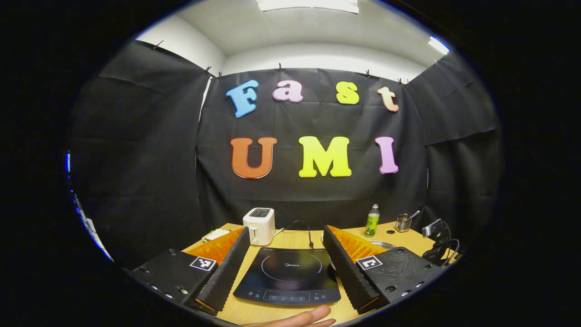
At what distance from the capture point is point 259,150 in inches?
35.86

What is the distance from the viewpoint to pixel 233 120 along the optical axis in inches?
36.85

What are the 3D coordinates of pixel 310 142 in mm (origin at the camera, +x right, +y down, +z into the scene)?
(137, -169, 899)

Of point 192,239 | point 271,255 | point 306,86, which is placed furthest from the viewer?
point 306,86

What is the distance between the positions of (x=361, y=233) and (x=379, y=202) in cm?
28.7

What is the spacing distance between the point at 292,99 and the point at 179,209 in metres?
1.115

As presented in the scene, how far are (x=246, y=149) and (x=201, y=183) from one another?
1.376 ft

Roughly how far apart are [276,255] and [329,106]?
101.9 centimetres

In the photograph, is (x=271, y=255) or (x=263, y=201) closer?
(x=271, y=255)

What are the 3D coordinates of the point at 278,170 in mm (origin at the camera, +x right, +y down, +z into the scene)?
(-68, 36, 897)

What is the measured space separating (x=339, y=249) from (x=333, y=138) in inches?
34.78

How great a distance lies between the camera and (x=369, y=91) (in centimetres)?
88.2

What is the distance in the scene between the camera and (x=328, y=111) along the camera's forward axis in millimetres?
901

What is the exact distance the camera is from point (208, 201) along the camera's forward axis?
0.869m

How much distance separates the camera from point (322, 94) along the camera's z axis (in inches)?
35.91

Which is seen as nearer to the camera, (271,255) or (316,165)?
(271,255)

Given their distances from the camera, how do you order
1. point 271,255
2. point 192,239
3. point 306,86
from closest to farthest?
point 271,255
point 192,239
point 306,86

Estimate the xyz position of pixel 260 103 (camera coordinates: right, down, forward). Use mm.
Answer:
(-201, -502, 933)

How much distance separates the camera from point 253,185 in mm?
893

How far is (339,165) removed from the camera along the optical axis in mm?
881

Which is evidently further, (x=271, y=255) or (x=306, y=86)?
(x=306, y=86)

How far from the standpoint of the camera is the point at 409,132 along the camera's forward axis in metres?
0.793

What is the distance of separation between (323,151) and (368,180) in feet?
1.218
